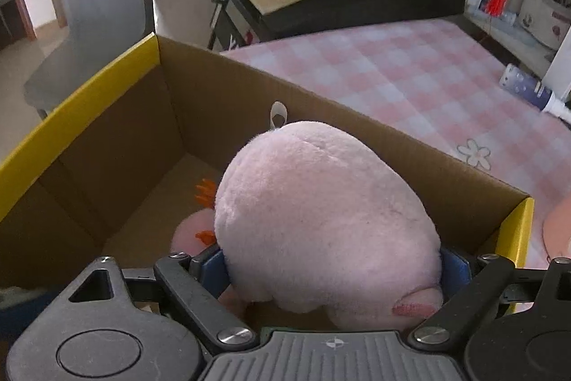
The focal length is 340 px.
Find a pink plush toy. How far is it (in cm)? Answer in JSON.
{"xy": [318, 224], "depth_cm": 10.0}
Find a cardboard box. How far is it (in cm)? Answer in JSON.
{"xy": [104, 177], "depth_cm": 18.7}
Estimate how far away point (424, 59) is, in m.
0.408
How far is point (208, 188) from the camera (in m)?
0.201
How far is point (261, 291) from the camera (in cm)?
10.7
